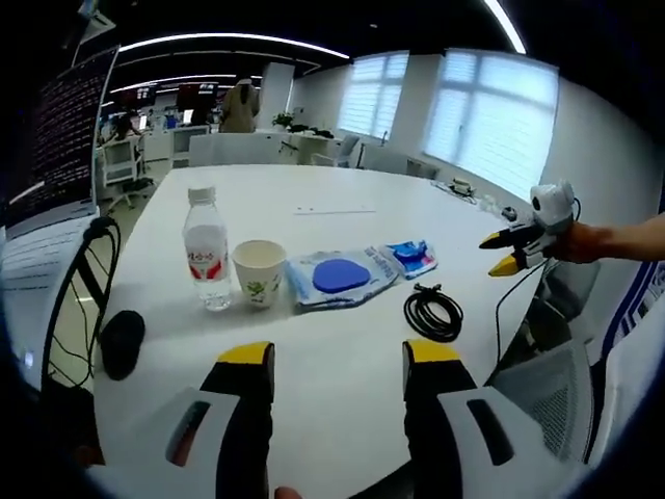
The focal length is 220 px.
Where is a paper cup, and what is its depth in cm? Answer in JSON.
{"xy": [257, 259], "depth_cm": 30.0}
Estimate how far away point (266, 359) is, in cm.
8.5
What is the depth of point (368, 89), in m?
3.340
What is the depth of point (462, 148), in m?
2.202
